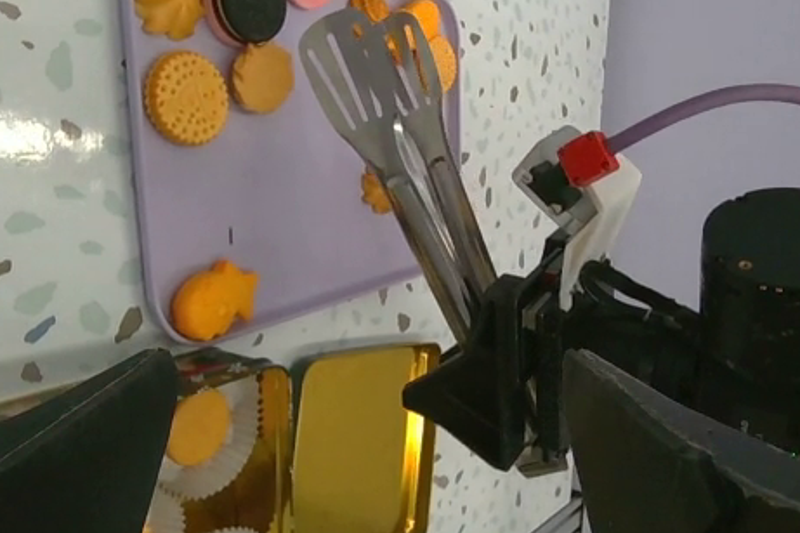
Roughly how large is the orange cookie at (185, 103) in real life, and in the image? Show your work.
Physical size ≈ 4.7 cm
Opposite edges: (185, 52), (185, 144)
Apparent size = 144 − 52 = 92 px
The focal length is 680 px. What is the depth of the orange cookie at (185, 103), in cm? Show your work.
Distance from the camera = focal length × physical size ÷ apparent size = 680 × 4.7 ÷ 92 = 34.7 cm
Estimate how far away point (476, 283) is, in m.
0.357
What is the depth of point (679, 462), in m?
0.088
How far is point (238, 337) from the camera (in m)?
0.409
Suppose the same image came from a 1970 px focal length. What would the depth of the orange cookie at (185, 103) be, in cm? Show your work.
Distance from the camera = focal length × physical size ÷ apparent size = 1970 × 4.7 ÷ 92 = 100.6 cm
